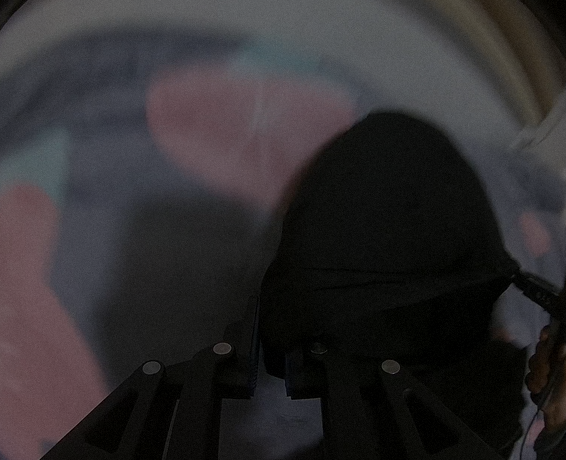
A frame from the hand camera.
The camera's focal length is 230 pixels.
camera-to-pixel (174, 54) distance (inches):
6.9
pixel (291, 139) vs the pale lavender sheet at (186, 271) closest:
pale lavender sheet at (186, 271)
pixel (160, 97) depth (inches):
6.3
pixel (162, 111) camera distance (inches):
6.2
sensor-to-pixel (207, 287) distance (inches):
4.8
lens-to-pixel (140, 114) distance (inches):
6.0
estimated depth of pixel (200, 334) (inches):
4.3
